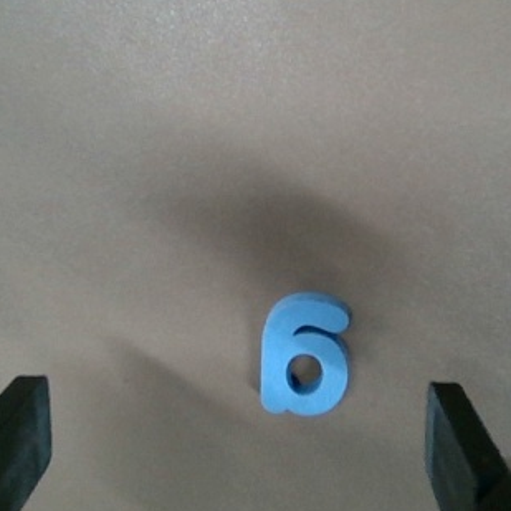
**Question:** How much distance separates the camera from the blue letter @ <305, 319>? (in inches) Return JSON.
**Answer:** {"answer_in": 6.9}

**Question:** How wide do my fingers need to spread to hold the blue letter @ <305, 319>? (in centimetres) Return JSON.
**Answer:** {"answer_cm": 2.3}

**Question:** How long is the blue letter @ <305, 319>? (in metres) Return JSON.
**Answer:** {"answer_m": 0.035}

